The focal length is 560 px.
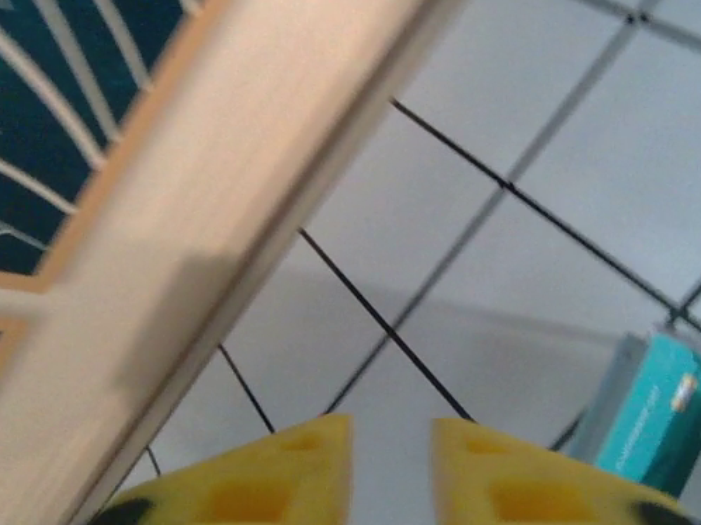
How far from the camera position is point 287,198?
0.383 metres

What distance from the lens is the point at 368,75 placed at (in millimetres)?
358

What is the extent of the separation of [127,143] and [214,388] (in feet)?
0.559

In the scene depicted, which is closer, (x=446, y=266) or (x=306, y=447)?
(x=306, y=447)

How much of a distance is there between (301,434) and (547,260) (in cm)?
20.3

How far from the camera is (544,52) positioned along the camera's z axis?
0.279m

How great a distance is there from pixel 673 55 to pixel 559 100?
53 mm

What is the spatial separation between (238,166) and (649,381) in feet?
0.878

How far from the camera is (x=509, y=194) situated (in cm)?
27.7

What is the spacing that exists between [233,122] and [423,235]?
13.1 centimetres

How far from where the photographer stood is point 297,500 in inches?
2.61

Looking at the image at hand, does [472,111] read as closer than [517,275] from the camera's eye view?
No

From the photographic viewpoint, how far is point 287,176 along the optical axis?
0.377m

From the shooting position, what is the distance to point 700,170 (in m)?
0.225

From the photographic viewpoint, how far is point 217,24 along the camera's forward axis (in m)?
0.290

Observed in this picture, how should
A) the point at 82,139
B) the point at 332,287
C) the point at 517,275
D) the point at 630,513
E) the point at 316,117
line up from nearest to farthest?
the point at 630,513 < the point at 517,275 < the point at 82,139 < the point at 332,287 < the point at 316,117

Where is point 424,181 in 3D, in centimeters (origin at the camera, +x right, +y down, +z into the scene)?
(4.2, -4.5, 30.9)

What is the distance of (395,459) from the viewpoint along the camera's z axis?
28.8cm

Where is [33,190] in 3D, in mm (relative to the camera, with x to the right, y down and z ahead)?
(-164, -38, 294)

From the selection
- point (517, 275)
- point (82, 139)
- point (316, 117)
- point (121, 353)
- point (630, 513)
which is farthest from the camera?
point (121, 353)

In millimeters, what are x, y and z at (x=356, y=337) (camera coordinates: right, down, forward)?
(4, 43, 319)

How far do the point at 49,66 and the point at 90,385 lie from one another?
0.746 ft

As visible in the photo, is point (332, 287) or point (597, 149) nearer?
point (597, 149)
